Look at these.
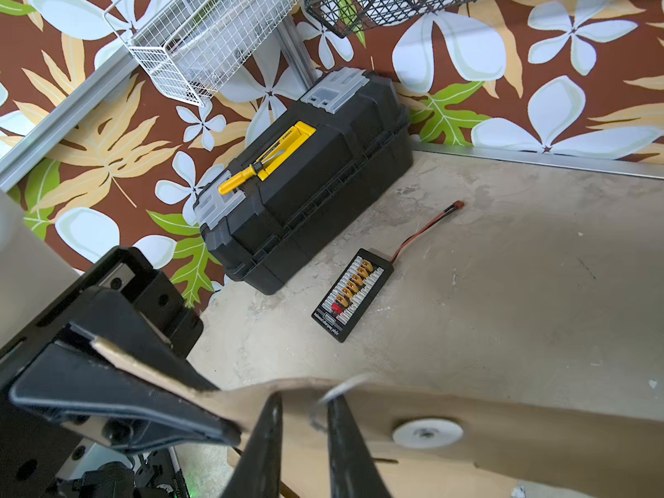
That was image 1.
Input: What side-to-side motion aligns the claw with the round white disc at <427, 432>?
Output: Right: 46 mm
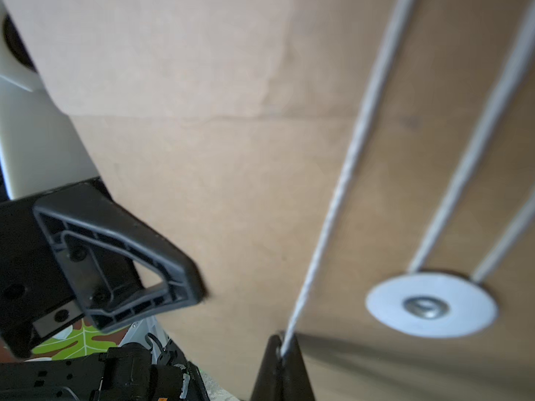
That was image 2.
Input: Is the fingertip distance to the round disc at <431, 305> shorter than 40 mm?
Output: No
